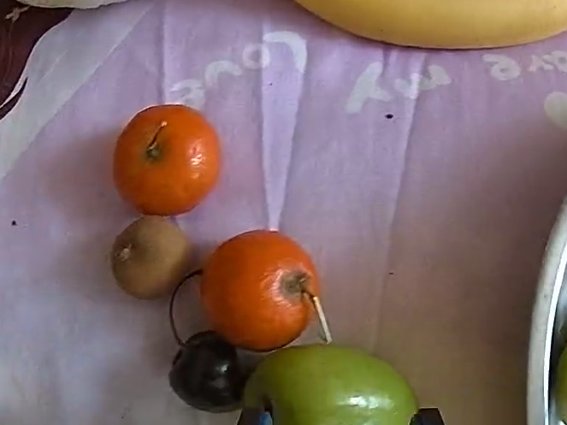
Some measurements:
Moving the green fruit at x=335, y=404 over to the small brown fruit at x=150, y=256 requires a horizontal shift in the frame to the left.
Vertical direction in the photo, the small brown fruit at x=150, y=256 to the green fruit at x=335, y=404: down.
